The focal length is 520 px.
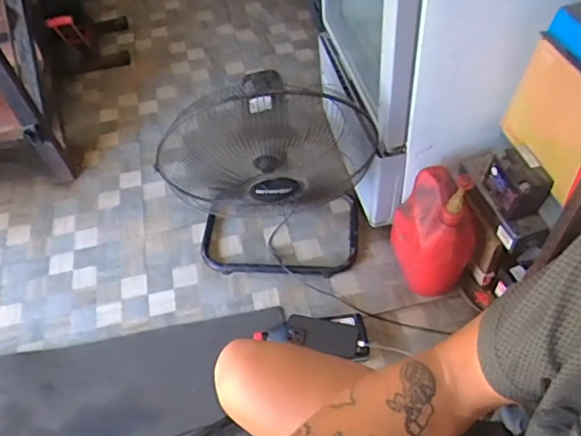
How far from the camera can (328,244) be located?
4.739 feet

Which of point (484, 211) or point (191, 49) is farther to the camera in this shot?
point (191, 49)

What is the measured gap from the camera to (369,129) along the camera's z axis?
3.830 feet

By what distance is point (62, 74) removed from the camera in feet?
6.155

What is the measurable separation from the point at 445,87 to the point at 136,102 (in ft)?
3.969

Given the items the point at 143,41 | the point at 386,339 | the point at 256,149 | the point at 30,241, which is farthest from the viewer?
the point at 143,41

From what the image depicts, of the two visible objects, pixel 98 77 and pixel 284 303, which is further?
pixel 98 77

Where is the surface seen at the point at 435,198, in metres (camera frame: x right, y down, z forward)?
(0.310, -0.041, 1.113)

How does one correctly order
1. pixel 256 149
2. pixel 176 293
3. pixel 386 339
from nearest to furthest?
pixel 256 149 < pixel 386 339 < pixel 176 293

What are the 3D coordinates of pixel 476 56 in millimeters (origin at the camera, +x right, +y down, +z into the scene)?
(368, -319, 1028)

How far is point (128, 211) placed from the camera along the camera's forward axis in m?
1.591

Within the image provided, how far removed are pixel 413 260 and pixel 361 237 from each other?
238 mm

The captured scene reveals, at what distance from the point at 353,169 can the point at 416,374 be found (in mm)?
917

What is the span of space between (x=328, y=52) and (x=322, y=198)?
49.0cm

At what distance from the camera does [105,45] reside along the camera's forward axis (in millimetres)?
2122

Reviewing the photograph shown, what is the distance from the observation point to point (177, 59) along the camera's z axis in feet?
6.705

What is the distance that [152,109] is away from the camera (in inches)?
74.14

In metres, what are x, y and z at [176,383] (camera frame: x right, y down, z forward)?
(-0.268, 0.389, 1.223)

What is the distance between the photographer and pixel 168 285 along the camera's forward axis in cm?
141.0

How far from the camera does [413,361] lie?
1.460ft

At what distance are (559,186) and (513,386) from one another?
2.423 ft

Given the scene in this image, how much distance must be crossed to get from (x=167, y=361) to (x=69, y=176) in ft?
2.473
